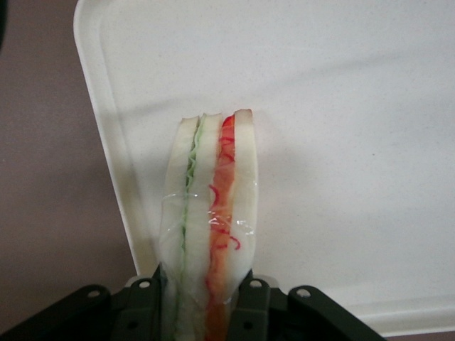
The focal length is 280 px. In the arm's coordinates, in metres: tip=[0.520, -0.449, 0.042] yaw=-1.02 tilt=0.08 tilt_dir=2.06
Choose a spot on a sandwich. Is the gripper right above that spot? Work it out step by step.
Sandwich: at (210, 220)
Going straight down, the gripper lands at: (208, 262)
Offset right in the picture: about 0.006 m
Offset up in the picture: about 0.036 m
Picture right, in the arm's axes = (cos(yaw), sin(yaw)) = (cos(-1.02), sin(-1.02)) = (0.523, -0.852)
Picture up, in the arm's axes = (-sin(yaw), cos(yaw)) = (0.852, 0.523)
Move = offset right * picture right + offset up * picture up = 0.006 * (0.523, -0.852) + 0.036 * (0.852, 0.523) = (0.034, 0.014) m
Goal = tip + move = (0.520, -0.449) + (0.034, 0.014) = (0.554, -0.435) m
Length of the move = sqrt(0.034^2 + 0.014^2) = 0.037 m
Lined up (within 0.02 m)? 0.037 >= 0.02, so no
